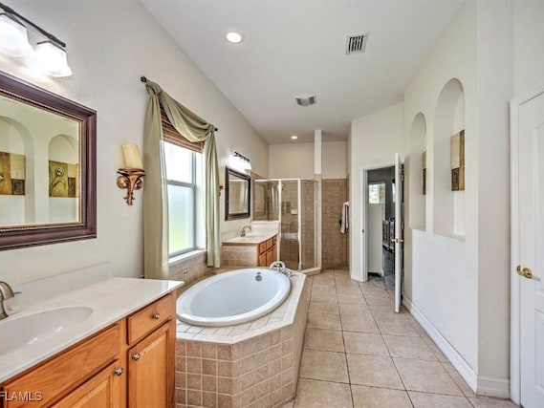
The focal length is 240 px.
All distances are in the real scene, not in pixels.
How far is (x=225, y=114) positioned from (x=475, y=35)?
262 centimetres

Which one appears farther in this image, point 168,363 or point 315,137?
point 315,137

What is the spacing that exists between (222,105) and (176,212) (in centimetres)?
156

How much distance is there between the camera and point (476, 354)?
5.36 ft

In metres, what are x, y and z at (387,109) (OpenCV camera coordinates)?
(1.79, -1.46, 3.65)

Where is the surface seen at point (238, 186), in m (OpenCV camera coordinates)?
(-0.51, -0.27, 3.75)

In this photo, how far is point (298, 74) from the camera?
2.73 metres

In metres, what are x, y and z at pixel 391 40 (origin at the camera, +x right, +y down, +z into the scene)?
(1.08, -1.48, 2.14)

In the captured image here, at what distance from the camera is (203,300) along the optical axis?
7.43 feet

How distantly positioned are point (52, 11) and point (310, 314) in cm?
318

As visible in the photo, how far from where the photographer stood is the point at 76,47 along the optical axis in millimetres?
1340

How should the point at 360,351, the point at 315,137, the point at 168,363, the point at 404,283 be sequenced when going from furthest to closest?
the point at 315,137, the point at 404,283, the point at 360,351, the point at 168,363

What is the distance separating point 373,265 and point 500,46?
366 centimetres

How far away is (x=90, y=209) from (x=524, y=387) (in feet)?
9.40

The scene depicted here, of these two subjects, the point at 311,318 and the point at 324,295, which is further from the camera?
the point at 324,295

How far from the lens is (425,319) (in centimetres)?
243

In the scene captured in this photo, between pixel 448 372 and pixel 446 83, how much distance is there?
2382 millimetres

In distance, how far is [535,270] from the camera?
1.39 metres

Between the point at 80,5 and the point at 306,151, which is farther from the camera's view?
the point at 306,151

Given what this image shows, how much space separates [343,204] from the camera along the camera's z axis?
191 inches

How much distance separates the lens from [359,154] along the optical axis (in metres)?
4.07

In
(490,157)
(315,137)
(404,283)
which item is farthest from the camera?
(315,137)

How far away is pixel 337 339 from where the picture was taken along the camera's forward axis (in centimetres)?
233
